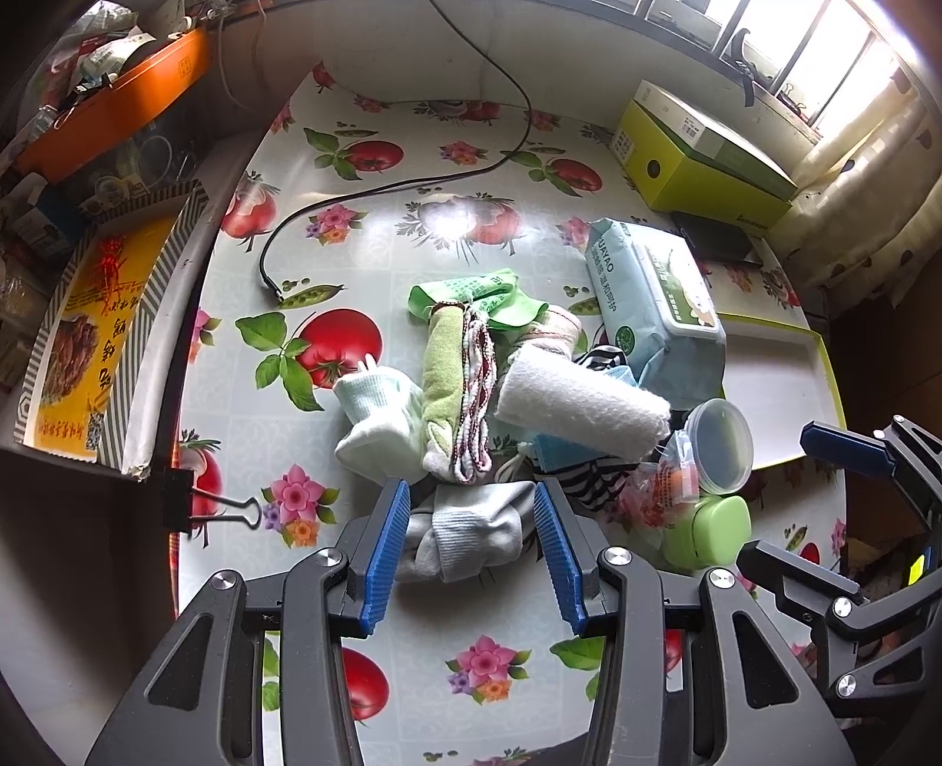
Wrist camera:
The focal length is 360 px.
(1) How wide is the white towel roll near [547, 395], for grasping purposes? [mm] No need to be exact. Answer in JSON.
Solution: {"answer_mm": 43}
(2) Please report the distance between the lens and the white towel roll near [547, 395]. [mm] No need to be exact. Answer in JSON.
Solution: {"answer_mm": 206}
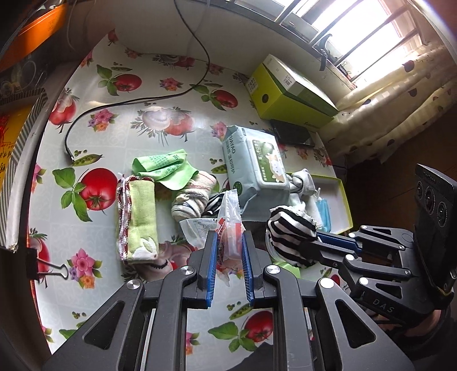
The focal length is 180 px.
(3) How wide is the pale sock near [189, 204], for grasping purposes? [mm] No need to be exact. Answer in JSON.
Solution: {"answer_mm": 41}
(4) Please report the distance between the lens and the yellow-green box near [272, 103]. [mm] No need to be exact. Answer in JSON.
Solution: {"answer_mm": 389}
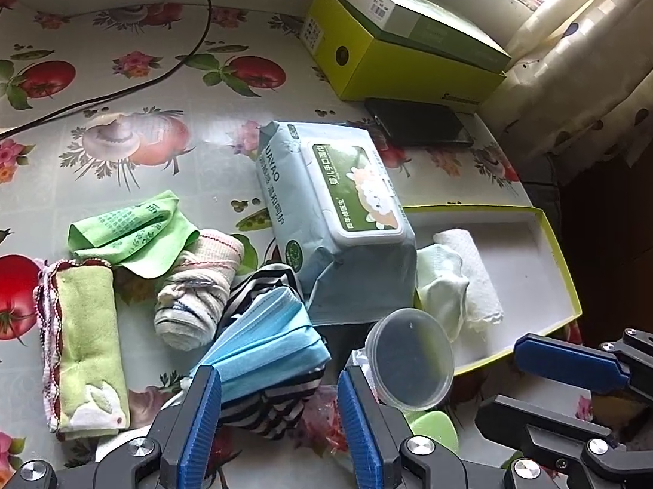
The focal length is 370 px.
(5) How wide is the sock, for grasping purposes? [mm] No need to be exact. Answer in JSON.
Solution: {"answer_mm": 43}
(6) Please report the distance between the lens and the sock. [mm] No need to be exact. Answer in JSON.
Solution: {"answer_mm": 228}
